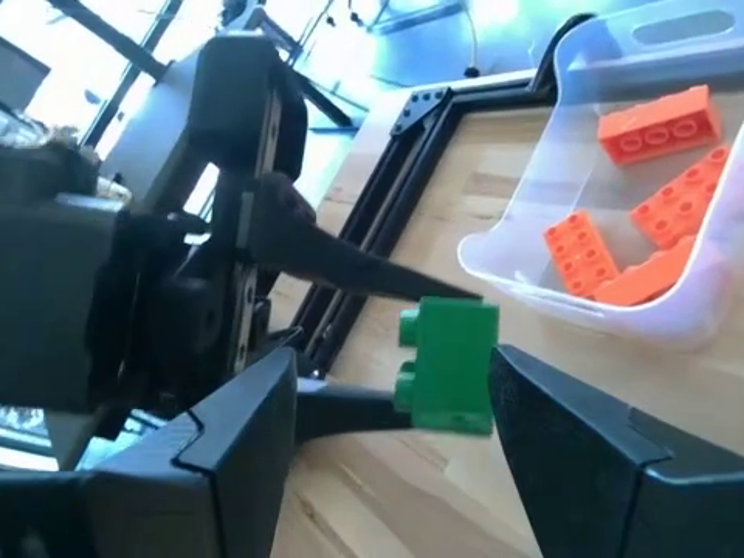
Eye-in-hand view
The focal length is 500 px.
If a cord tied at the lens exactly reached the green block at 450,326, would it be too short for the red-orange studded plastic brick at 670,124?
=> yes
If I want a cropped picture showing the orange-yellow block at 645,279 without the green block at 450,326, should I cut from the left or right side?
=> left
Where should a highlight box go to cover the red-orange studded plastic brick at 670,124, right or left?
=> right
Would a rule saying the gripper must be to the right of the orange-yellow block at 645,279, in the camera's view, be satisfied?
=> no
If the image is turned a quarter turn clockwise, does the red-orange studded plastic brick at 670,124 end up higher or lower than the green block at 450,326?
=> lower
